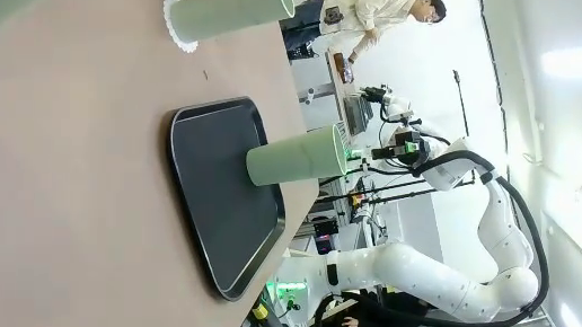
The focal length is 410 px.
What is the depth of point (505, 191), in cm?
105.5
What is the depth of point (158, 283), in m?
0.399
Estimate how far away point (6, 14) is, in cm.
12.0
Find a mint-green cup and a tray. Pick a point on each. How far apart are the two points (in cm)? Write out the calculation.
Mint-green cup: at (314, 155), depth ~ 64.3 cm
Tray: at (236, 217), depth ~ 60.7 cm
Difference across the image ~ 15.2 cm
Depth difference = 64.3 - 60.7 = 3.6 cm
Straight-line distance = sqrt(difference across the image**2 + depth difference**2) = sqrt(15.2**2 + 3.6**2) = 15.6 cm
